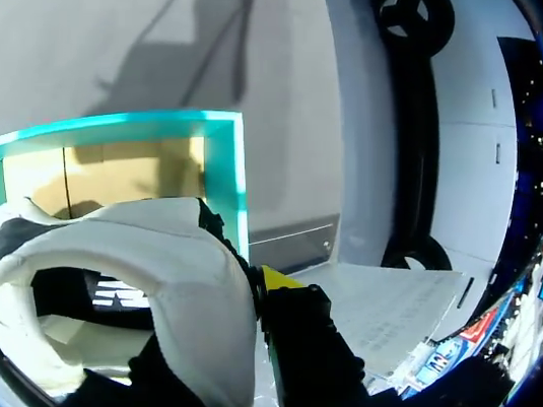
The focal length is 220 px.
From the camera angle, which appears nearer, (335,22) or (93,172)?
(93,172)

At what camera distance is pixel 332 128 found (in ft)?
1.302

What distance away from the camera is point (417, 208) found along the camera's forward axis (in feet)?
5.523

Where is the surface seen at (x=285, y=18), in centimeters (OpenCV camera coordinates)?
(3.6, -35.3, 30.0)

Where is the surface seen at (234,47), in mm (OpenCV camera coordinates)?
(-54, -249, 274)

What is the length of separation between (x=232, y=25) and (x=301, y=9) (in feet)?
0.588

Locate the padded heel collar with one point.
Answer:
(141, 252)

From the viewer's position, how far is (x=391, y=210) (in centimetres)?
181.9

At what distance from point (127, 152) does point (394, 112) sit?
208.5 cm

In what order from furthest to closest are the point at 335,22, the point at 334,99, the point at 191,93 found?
the point at 335,22, the point at 334,99, the point at 191,93

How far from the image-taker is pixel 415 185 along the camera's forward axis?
5.522 ft

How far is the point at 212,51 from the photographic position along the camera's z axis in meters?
0.260

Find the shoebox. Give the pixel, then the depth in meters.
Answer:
(226,163), 0.194 meters

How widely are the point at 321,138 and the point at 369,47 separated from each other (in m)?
1.796

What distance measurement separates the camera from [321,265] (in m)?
0.441

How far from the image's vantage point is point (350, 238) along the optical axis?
5.202 feet

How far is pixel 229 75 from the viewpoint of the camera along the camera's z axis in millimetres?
283

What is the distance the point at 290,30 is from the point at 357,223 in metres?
1.509
